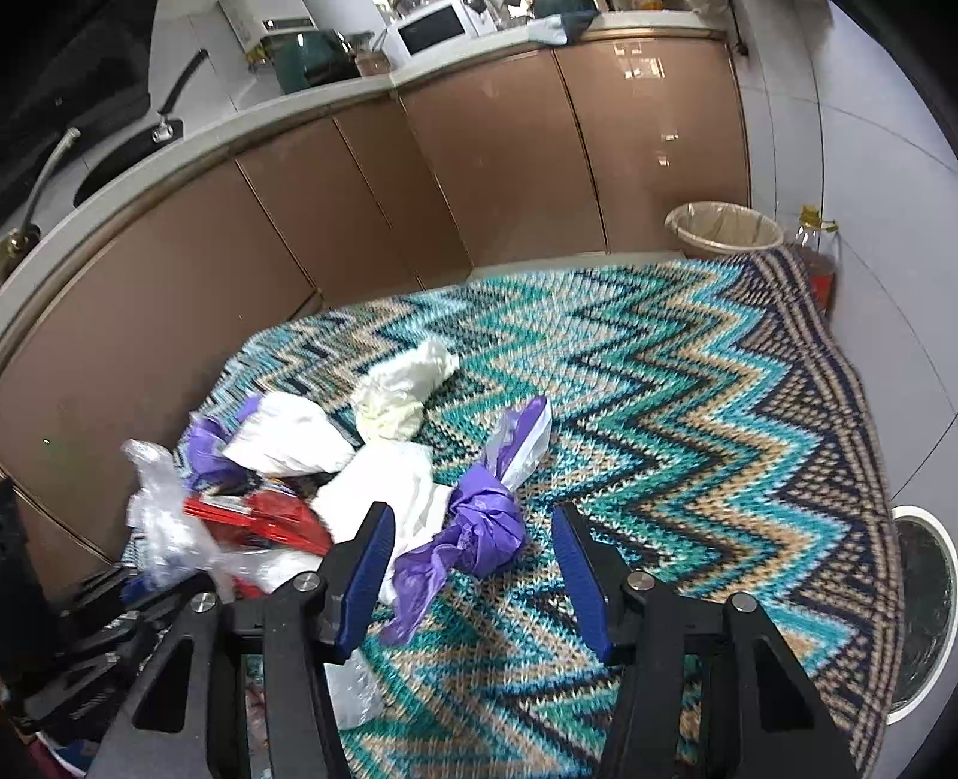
Input: Width of the collected trash located at (387, 398) please. Use a full sentence.
Output: The real width of the collected trash located at (387, 398) is roughly 3.8 centimetres.
Input: distance camera the collected trash located at (387, 398)
Use a full sentence.
Output: The collected trash located at (387, 398) appears at a camera distance of 20.4 centimetres.
Input: What length does the collected trash located at (387, 398) have? Use a full sentence.
Output: The real-world length of the collected trash located at (387, 398) comes to approximately 7.1 centimetres.
